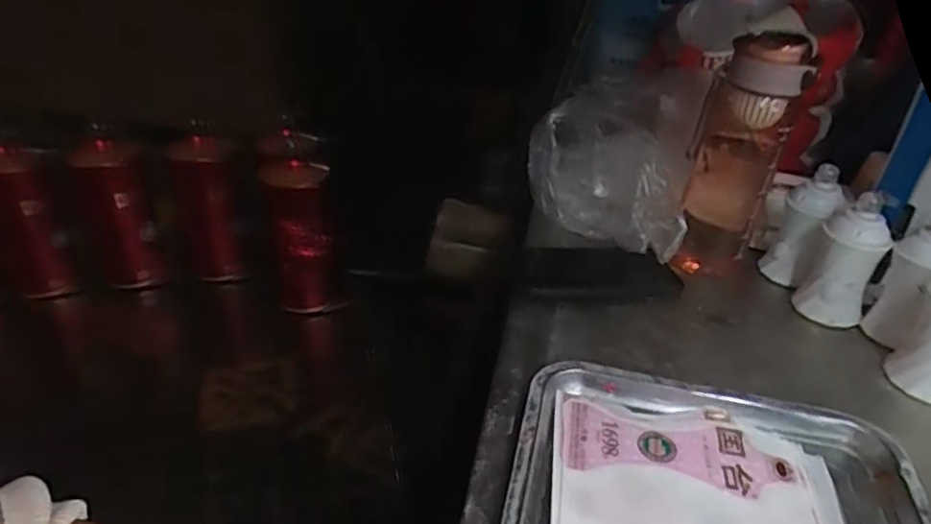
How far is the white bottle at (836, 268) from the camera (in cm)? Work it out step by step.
Edge pixels: (876, 193), (818, 324)
Real size ~ 13.0 cm
Size in pixels = sqrt((876 - 818)**2 + (324 - 193)**2) = 143 px
Focal length ~ 650 px
Depth = focal length * real size / size in pixels = 650 * 13.0 / 143 = 59.1 cm
